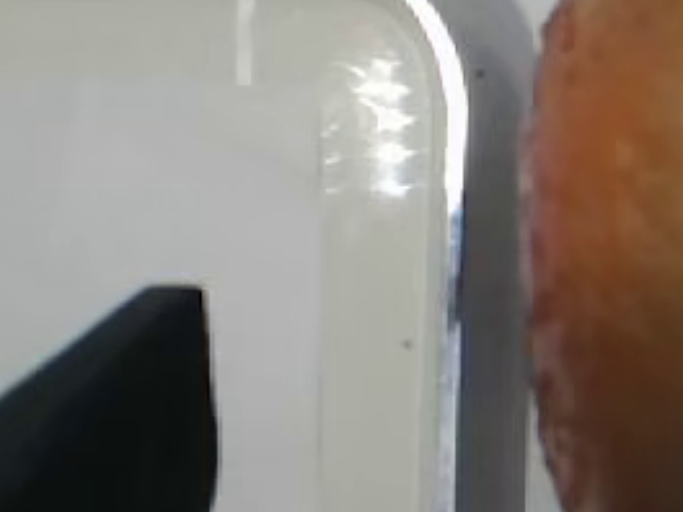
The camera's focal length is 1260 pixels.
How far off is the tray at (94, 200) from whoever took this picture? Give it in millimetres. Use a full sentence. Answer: The distance between the lens and the tray at (94, 200) is 236 millimetres.
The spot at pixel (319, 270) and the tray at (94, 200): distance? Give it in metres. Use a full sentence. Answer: Going straight from the spot at pixel (319, 270) to the tray at (94, 200) covers 0.043 metres.
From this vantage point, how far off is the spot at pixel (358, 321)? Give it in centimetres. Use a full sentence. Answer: From the lens, the spot at pixel (358, 321) is about 22.6 centimetres away.
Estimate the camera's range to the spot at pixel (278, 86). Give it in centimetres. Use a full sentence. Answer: Looking through the camera, the spot at pixel (278, 86) is about 22.3 centimetres away.
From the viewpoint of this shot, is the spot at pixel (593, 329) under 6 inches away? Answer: Yes
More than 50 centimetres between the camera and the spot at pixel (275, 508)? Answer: No
